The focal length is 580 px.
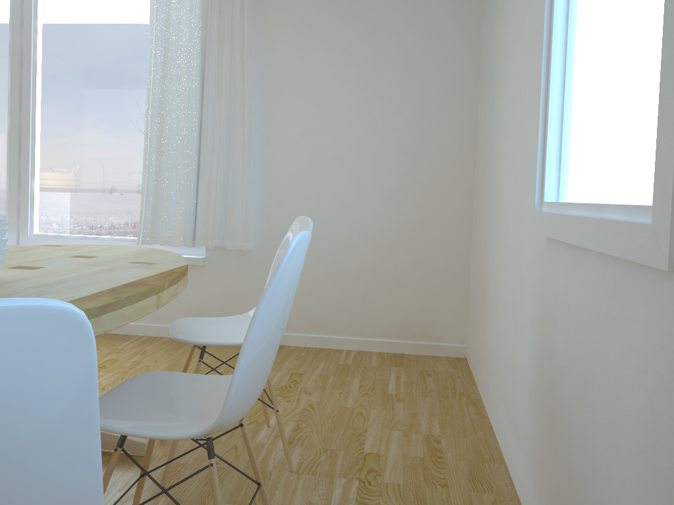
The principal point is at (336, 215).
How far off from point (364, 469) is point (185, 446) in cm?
69

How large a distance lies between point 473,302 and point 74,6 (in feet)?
10.7

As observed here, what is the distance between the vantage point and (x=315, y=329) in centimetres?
374

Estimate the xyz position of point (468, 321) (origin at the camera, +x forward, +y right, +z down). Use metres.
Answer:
(3.61, 0.81, 0.66)

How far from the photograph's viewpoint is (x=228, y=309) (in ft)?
12.5

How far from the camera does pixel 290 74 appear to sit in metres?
3.71

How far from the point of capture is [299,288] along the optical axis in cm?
375

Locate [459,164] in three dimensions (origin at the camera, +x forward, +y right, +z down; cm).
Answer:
(360, 76, -32)

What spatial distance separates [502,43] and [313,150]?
1.41 meters

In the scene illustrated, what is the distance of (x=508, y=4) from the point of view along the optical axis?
2.60m

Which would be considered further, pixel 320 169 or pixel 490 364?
pixel 320 169

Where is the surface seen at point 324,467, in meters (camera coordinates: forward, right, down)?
(2.11, -0.04, 0.91)

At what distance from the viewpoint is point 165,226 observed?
371 cm

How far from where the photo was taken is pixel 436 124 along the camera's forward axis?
3.61 metres

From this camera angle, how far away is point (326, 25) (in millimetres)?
3671

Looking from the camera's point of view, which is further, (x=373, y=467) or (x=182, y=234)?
(x=182, y=234)

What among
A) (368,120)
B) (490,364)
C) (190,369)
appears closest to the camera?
(490,364)

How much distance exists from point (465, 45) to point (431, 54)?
0.70 ft

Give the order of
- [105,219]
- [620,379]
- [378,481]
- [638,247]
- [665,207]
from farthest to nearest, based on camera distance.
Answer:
[105,219]
[378,481]
[620,379]
[638,247]
[665,207]

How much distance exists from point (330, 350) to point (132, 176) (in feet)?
5.81

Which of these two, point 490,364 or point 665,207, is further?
point 490,364

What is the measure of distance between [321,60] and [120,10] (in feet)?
4.71

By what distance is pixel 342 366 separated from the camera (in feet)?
11.0
